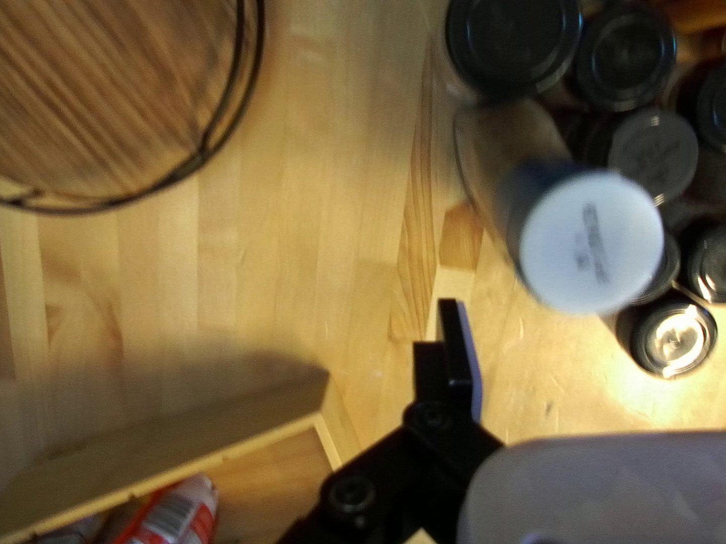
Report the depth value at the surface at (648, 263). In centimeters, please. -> Roughly 11.7 centimeters.
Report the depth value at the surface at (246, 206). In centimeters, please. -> Roughly 37.0 centimeters.
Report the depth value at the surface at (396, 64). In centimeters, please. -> Roughly 33.4 centimeters.
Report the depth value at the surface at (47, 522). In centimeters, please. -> Roughly 33.9 centimeters.
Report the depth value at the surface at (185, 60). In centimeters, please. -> Roughly 31.9 centimeters.
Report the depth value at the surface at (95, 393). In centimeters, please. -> Roughly 42.5 centimeters.
